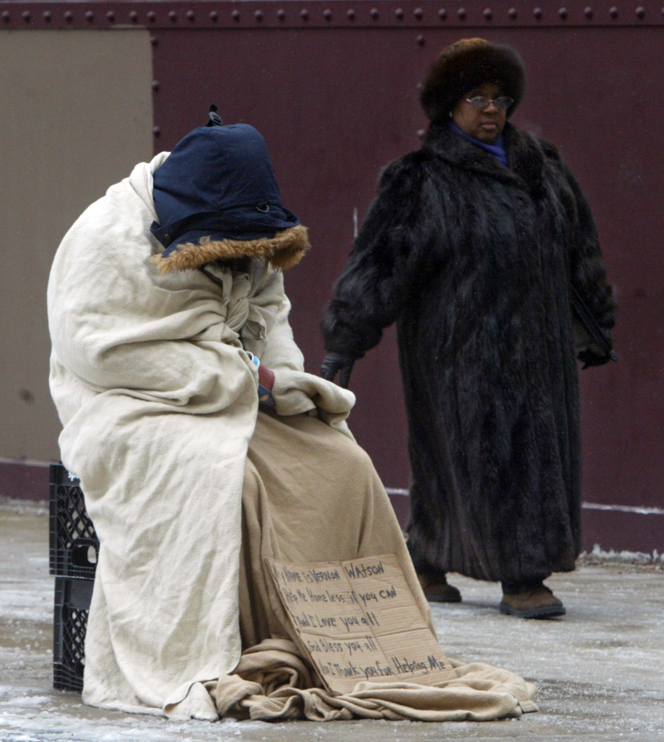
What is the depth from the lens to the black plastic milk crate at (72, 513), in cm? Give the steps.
Opposite edges: (61, 463), (60, 576)
Real span parallel to the image plane ≈ 31.5 cm
Span in the image = √((61 − 60)² + (576 − 463)²) = 113 px
Focal length ≈ 3150 px
Depth = focal length × real span / span in the image = 3150 × 31.5 / 113 = 878.1 cm
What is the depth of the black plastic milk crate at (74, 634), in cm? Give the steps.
Opposite edges: (74, 577), (64, 689)
Real span parallel to the image plane ≈ 31.1 cm
Span in the image = √((74 − 64)² + (689 − 577)²) = 112 px
Depth = focal length × real span / span in the image = 3150 × 31.1 / 112 = 874.7 cm
